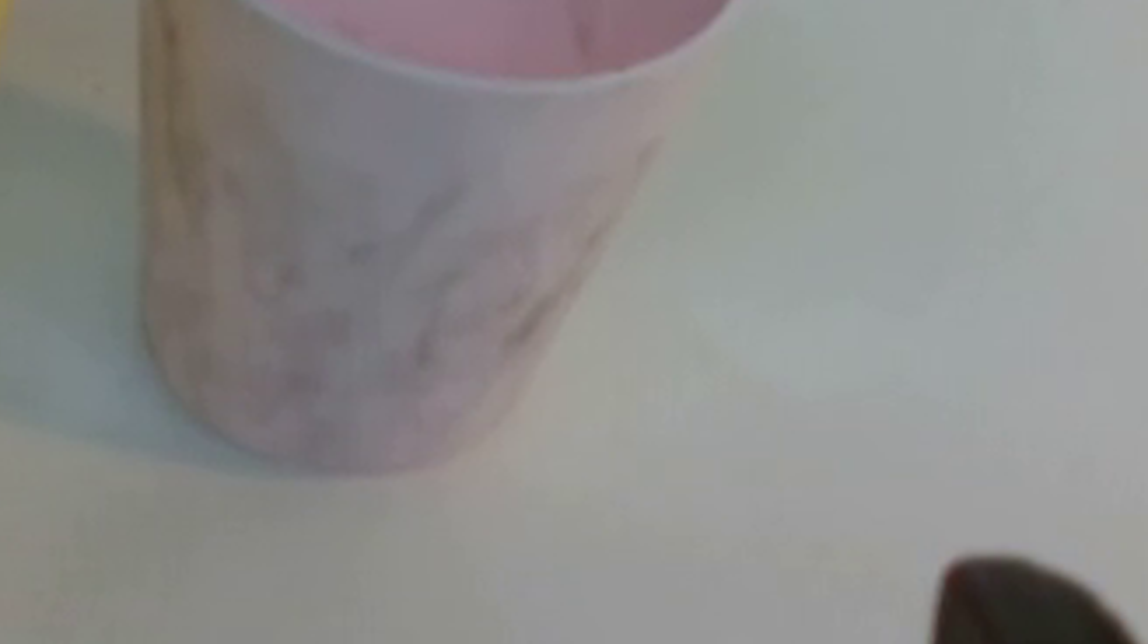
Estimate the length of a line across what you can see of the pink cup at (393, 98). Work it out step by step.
True size ≈ 6.8 cm
Edge pixels: (145, 98), (684, 98)
Size in pixels = 684 - 145 = 539 px
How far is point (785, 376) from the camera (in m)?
0.34
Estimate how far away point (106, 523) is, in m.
0.29
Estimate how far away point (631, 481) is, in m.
0.31
